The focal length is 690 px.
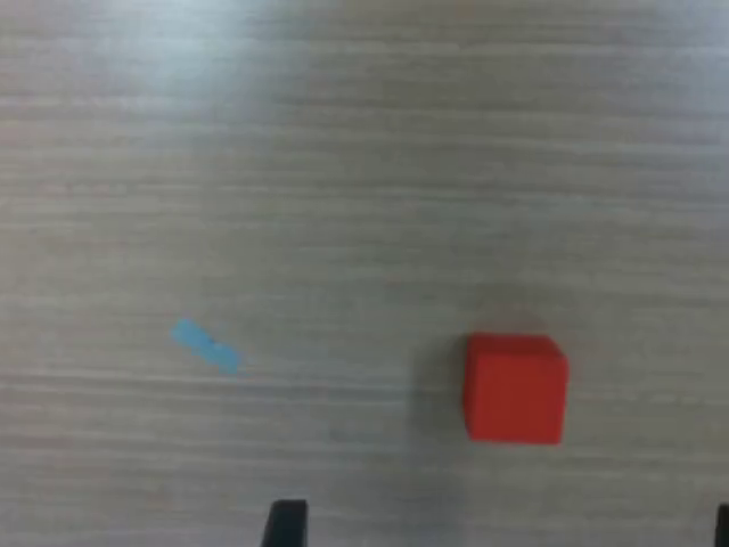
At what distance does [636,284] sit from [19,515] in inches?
8.41

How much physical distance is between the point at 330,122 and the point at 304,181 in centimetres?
1.9

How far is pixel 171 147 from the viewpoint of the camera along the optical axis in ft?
0.69

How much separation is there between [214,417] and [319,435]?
0.03m

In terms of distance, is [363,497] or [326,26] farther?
[363,497]

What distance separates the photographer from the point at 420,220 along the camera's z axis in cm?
21.2

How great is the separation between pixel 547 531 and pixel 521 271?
0.09 metres

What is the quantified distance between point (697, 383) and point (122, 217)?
7.28 inches

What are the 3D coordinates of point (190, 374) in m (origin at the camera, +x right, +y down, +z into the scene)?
(-0.055, 0.032, 0.224)

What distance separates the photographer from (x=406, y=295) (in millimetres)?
216

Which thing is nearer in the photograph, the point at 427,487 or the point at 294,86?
the point at 294,86

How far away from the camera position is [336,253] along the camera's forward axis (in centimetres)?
21.5

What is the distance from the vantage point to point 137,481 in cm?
23.2

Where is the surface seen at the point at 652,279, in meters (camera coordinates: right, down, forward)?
(0.088, 0.001, 0.213)

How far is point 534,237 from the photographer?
212 mm

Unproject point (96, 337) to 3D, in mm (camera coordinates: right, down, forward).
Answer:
(-85, 20, 222)

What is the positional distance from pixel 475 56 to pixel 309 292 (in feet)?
0.28

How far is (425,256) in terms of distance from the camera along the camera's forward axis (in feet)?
0.70

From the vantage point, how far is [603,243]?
21.1 cm

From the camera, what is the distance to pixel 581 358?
0.717 ft

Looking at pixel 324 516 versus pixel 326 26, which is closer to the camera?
pixel 326 26
